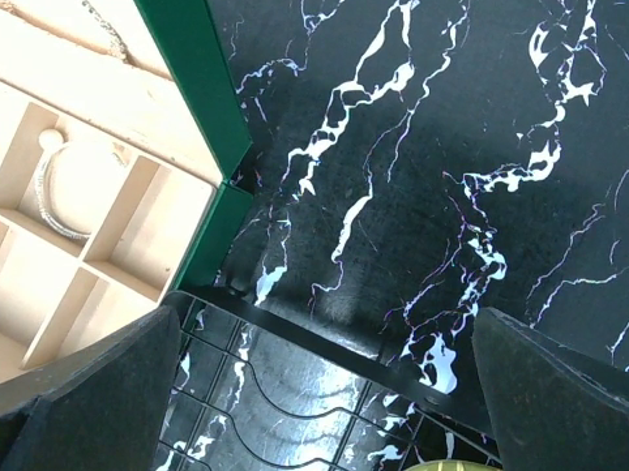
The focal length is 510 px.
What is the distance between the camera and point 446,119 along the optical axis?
0.33 metres

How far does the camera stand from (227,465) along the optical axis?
1.119 ft

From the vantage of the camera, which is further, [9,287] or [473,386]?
[9,287]

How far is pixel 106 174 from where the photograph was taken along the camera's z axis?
0.36 meters

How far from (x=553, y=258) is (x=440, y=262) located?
0.07 m

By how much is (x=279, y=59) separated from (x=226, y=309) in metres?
0.18

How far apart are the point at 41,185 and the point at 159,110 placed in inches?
5.67

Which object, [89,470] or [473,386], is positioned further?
[473,386]

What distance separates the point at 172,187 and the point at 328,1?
0.16 metres

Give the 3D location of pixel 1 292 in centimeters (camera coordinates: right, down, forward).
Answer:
(-22.3, 4.1, 36.7)

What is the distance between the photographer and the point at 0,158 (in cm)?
33.9

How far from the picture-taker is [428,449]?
12.65 inches

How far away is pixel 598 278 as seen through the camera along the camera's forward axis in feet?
1.02

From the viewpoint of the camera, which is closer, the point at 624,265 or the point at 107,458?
the point at 107,458

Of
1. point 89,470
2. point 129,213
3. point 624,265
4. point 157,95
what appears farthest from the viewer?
point 129,213

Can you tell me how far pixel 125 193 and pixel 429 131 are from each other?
0.659ft

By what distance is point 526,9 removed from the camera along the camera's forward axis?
329 millimetres

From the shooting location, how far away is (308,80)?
34.8 cm

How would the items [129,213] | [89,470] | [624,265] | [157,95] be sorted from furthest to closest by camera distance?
[129,213], [624,265], [157,95], [89,470]

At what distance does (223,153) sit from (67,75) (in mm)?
101

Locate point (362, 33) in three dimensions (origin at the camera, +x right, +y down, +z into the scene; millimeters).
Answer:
(32, -135, 344)

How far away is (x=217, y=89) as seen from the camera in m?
0.23

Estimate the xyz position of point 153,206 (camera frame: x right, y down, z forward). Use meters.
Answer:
(-0.110, -0.019, 0.353)
